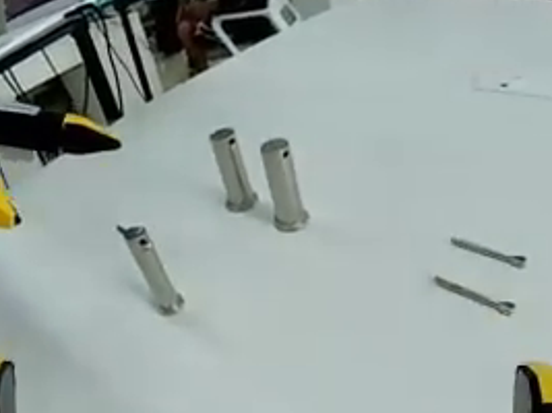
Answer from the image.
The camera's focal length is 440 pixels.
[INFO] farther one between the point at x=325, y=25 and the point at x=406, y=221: point at x=325, y=25
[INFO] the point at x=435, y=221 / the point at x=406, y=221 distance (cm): 2.1
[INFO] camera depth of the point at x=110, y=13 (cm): 183.5
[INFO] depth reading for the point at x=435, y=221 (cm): 29.3
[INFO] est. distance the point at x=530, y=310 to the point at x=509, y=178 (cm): 13.5
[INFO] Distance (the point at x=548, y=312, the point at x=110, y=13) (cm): 211.6
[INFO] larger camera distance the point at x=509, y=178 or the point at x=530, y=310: point at x=509, y=178
